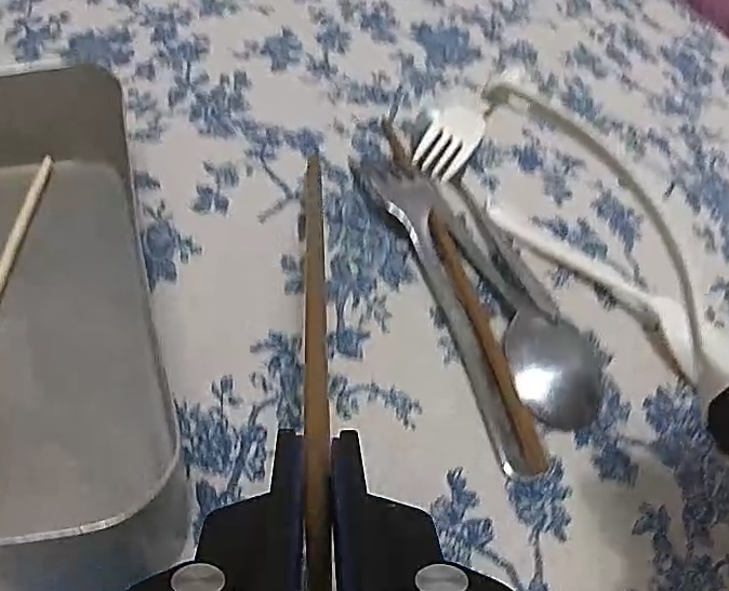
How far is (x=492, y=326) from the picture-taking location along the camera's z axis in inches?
10.60

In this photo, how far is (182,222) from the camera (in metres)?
0.279

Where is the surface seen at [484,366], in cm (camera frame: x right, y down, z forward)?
(4.6, 2.7, 25.0)

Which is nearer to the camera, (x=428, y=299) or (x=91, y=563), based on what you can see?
(x=91, y=563)

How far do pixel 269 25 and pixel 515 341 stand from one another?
0.280 meters

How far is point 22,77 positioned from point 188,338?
14.0cm

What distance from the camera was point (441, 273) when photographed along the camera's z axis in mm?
275

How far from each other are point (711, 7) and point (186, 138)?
0.968m

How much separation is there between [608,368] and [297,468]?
0.628 ft

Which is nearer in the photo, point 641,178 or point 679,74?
point 641,178

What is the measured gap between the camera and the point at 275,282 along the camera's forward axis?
0.872ft

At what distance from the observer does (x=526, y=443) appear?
222 millimetres

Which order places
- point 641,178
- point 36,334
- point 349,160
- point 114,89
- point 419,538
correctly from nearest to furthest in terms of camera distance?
point 419,538 → point 36,334 → point 114,89 → point 349,160 → point 641,178

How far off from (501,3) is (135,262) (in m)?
0.391

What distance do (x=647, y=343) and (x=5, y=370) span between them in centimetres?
26.3

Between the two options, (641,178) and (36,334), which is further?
(641,178)

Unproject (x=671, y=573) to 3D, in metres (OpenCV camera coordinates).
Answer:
(0.111, 0.099, 0.206)

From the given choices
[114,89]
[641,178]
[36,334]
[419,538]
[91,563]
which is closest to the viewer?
[419,538]

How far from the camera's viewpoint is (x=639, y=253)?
317mm

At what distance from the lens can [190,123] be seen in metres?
0.327

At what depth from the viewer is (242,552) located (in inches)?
3.50

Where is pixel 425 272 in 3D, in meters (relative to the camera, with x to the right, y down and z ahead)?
(0.026, -0.010, 0.283)

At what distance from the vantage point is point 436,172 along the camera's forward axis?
32.5 cm
